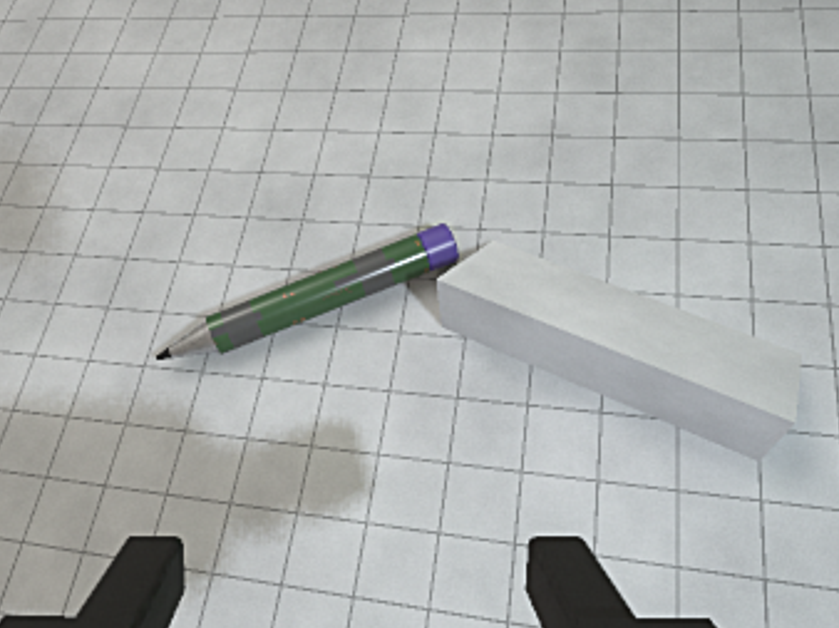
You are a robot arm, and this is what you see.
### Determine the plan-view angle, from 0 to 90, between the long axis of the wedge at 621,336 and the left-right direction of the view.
28°

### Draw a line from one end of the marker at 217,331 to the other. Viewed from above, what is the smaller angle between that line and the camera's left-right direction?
22°

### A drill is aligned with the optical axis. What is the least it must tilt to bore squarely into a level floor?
31°

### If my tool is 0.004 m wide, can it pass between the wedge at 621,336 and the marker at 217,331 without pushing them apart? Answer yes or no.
yes

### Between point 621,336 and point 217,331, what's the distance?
0.166 m

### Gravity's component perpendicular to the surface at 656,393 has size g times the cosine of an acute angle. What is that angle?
90°

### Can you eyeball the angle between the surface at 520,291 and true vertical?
53°

